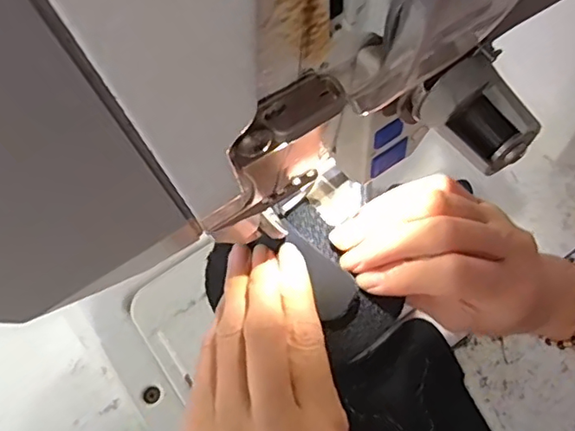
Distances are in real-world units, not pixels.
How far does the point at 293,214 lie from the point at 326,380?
0.263 feet

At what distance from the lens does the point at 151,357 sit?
42.9cm

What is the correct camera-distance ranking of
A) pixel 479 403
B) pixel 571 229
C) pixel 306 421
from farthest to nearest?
pixel 571 229 → pixel 479 403 → pixel 306 421

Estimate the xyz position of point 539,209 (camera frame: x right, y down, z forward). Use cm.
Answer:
(20.5, -0.5, 43.5)

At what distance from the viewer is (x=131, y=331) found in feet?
1.431

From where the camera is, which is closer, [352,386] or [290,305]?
[290,305]

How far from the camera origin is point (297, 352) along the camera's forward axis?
0.744ft

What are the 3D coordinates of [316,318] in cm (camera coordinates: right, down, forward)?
(1.3, 4.4, 23.8)

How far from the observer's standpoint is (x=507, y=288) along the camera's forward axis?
0.232 meters

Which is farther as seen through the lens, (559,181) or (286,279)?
(559,181)

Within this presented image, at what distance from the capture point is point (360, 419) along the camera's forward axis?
38.9cm

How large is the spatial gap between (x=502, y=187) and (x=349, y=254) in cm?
25.0

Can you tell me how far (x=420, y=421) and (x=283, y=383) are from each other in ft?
0.682

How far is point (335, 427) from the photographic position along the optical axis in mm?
213

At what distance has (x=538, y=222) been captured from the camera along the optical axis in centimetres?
43.0

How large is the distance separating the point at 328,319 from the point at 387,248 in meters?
0.040

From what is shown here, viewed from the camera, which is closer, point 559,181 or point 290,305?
point 290,305

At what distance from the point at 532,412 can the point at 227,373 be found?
0.258 m

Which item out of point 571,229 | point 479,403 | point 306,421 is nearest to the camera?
point 306,421

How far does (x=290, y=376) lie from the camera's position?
22.2 cm

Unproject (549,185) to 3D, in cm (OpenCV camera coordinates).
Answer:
(21.8, -2.5, 44.3)

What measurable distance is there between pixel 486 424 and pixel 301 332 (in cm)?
22.2

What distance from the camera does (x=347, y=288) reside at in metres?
0.244
